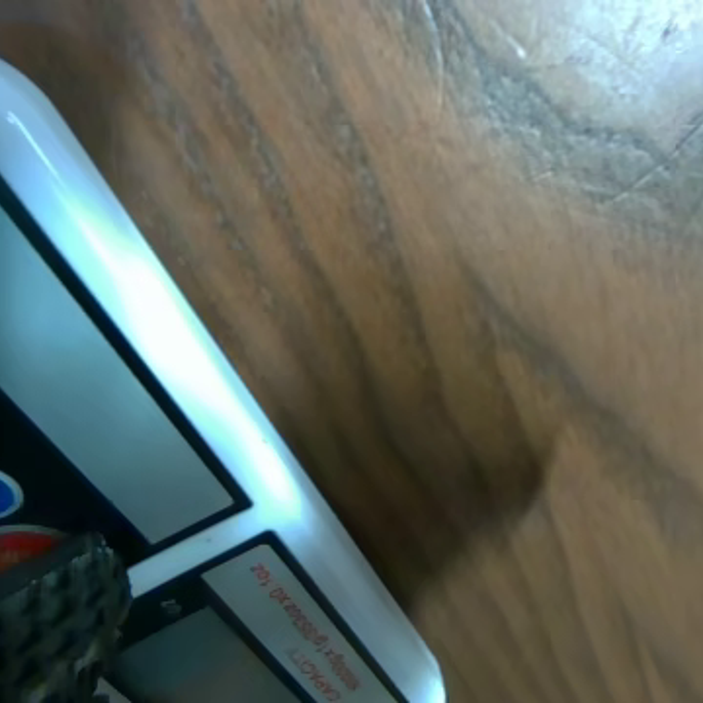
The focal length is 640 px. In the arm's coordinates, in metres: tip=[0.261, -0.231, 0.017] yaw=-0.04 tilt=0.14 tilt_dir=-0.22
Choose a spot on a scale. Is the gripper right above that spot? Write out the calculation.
Scale: at (32, 413)
Spot straight below the gripper: (403, 461)
Offset right in the image ~ -0.052 m
Offset up in the image ~ 0.026 m
Image right, in the arm's axes = (cos(yaw), sin(yaw)) = (cos(-0.04), sin(-0.04)) = (0.999, -0.040)
Image up, in the arm's axes = (-sin(yaw), cos(yaw)) = (0.040, 0.999)
Move = offset right * image right + offset up * image up = -0.052 * (0.999, -0.040) + 0.026 * (0.040, 0.999) = (-0.051, 0.028) m
New position = tip + move = (0.261, -0.231) + (-0.051, 0.028) = (0.210, -0.203) m
Length of the move = sqrt((-0.051)**2 + 0.028**2) = 0.058 m
Lined up (within 0.02 m)? 0.058 >= 0.02, so no
